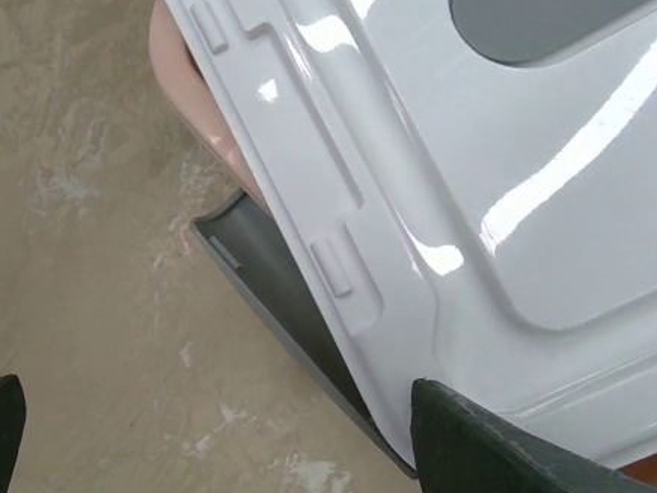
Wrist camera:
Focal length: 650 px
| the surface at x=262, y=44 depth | 17.8 centimetres |
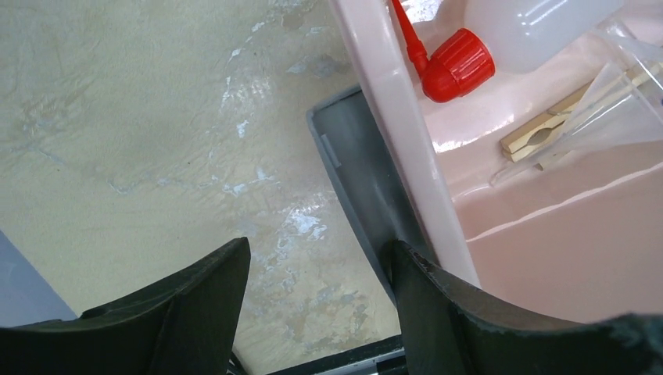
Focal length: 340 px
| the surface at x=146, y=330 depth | 6.6 centimetres |
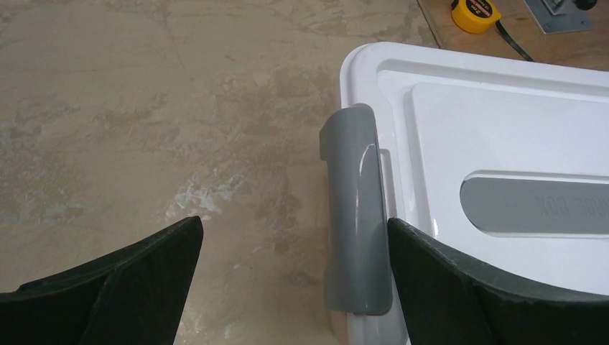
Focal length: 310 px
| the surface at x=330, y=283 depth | 13.4 centimetres |
